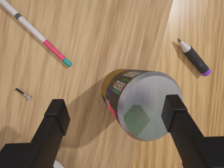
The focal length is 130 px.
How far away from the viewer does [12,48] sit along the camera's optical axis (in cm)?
19.1

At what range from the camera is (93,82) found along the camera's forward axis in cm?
22.5

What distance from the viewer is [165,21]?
0.241 meters

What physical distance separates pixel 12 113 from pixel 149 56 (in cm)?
24.2

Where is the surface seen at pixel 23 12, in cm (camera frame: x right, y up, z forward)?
(-12.5, 10.2, 18.9)

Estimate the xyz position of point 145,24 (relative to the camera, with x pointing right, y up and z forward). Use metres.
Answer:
(0.058, 0.105, 0.233)

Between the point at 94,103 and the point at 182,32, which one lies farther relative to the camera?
the point at 182,32

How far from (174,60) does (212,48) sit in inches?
3.70

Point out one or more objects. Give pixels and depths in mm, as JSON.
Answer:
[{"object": "bolt", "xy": [24, 93], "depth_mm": 198}, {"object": "can", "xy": [139, 100], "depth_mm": 127}, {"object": "pen", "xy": [35, 32], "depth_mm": 188}, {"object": "marker", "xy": [194, 58], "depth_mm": 251}]

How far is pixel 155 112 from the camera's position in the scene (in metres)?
0.133

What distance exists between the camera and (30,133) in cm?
21.3

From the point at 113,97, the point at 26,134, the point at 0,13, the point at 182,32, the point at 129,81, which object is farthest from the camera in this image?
the point at 182,32

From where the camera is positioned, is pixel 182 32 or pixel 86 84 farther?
pixel 182 32

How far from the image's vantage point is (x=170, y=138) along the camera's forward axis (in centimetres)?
28.2

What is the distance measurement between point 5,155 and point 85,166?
20.7 centimetres

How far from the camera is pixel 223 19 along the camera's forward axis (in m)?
0.274

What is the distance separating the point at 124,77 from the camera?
14.7 cm

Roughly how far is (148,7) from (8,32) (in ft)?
0.729
